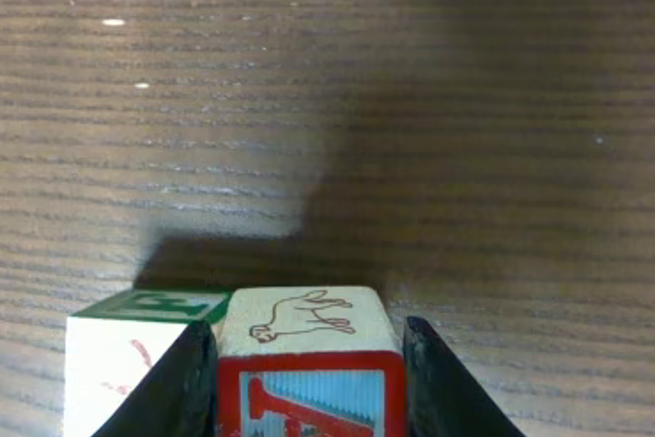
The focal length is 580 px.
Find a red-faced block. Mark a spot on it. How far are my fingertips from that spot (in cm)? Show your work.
Where the fingertips would meet: pixel (298, 371), depth ≈ 9.5 cm
Red-faced block: pixel (310, 358), depth ≈ 8.1 cm
Forward = object depth - fingertip depth = 8.1 - 9.5 = -1.4 cm
Right of the fingertips ≈ 0.2 cm
Down from the fingertips ≈ -0.7 cm
Distance = √(forward² + right² + down²) = √((-1.4)² + 0.2² + (-0.7)²) = 1.6 cm
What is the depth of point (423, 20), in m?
0.132
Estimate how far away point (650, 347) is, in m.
0.123
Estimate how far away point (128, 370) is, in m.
0.105
